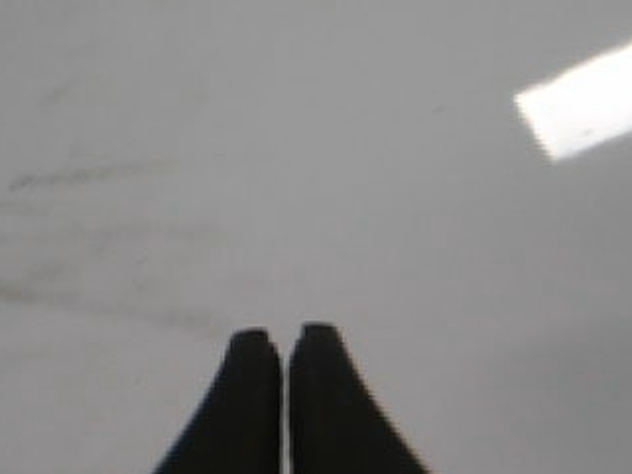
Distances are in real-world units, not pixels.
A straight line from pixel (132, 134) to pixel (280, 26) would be 65 mm long.
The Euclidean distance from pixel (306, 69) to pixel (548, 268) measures 96 mm.
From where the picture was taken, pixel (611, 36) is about 233 mm away.
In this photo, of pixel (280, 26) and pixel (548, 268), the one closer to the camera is pixel (548, 268).
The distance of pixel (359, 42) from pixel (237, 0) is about 52 mm.
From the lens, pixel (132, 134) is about 319 mm away.
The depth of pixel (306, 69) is 283 mm.
